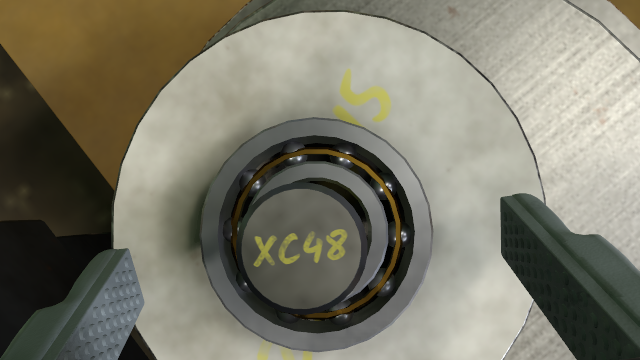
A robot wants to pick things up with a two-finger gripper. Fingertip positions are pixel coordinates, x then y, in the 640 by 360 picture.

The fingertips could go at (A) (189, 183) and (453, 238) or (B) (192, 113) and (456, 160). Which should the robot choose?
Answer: A

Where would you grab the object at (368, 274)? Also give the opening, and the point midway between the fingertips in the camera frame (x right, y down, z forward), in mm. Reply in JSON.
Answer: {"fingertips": [[217, 141], [419, 322]], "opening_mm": 90, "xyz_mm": [-1, 17, 178]}

